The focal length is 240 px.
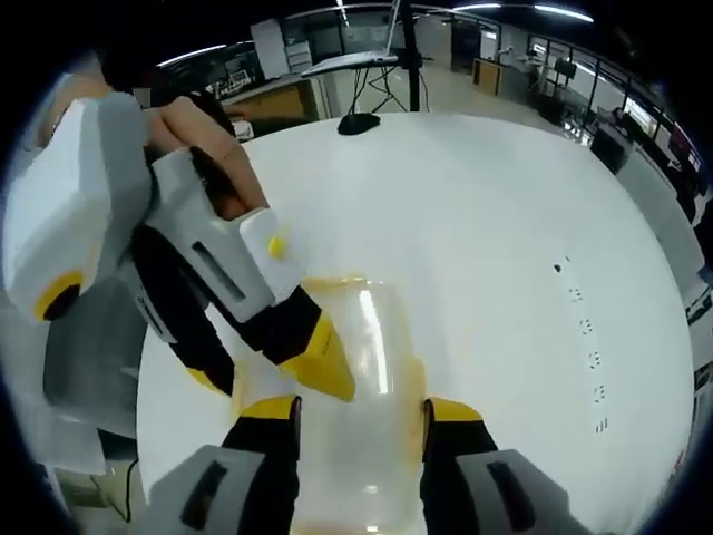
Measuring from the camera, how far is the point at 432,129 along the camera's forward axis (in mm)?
411

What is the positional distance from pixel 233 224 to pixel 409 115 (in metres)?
0.590

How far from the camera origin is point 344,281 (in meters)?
0.246

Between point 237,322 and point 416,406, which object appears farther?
point 416,406

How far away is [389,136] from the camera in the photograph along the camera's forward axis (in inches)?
15.91

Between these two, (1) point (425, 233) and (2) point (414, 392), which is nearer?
(2) point (414, 392)

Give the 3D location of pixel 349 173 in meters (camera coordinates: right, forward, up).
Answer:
(-0.014, 0.345, 0.179)

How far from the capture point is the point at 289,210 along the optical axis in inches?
12.50

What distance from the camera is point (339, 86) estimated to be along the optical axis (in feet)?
4.514

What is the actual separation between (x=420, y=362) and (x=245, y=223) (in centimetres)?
18.1

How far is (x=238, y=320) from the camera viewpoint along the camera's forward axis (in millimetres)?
83

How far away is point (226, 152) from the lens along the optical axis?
0.219 feet

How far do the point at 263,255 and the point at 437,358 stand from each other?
0.579 feet

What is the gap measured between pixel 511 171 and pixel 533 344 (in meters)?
0.317

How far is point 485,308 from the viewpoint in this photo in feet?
0.697

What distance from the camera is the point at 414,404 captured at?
17.9 centimetres

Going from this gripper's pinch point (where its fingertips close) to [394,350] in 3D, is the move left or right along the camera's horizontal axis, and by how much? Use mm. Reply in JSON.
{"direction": "right", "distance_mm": 22}

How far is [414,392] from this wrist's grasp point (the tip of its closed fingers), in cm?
7.8

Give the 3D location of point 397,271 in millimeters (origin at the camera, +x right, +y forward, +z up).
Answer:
(41, 246, 15)

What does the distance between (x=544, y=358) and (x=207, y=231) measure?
279 millimetres

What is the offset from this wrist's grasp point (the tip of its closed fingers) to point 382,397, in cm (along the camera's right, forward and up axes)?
(1.0, 5.8, -4.1)

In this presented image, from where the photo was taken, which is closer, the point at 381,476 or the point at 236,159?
the point at 236,159

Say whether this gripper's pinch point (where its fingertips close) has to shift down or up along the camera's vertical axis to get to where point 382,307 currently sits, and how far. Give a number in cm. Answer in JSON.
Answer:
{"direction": "up", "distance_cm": 3.4}

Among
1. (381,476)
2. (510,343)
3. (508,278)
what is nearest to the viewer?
(381,476)

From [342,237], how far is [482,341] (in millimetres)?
193

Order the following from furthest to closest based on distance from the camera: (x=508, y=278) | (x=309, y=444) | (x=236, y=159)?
(x=508, y=278), (x=309, y=444), (x=236, y=159)

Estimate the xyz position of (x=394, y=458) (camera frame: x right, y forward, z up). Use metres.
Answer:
(0.031, 0.157, -0.146)
